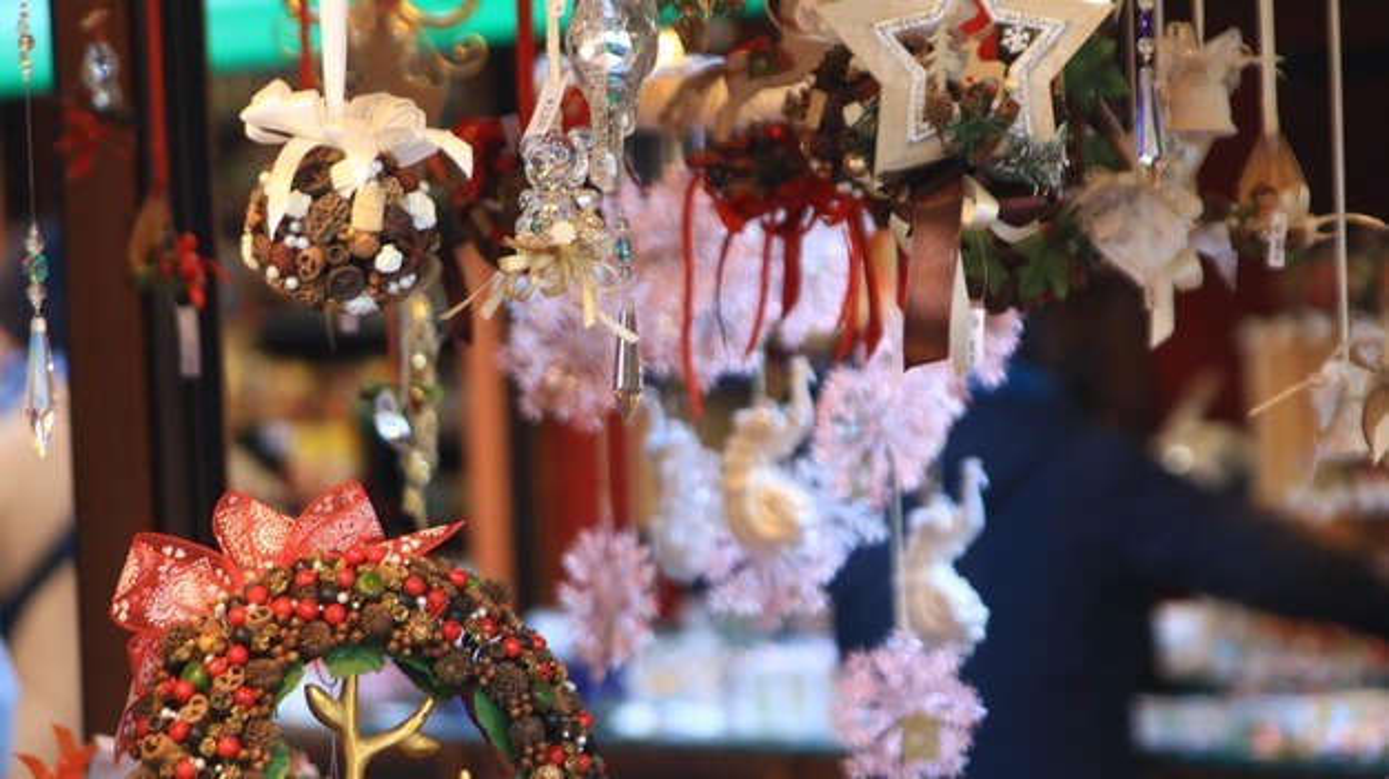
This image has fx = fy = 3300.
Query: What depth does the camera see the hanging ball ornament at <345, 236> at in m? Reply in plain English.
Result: The hanging ball ornament at <345, 236> sits 1.43 m from the camera.
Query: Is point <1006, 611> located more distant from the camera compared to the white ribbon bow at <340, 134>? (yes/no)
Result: Yes.
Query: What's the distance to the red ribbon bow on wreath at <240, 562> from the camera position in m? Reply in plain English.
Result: The depth at the red ribbon bow on wreath at <240, 562> is 1.46 m.
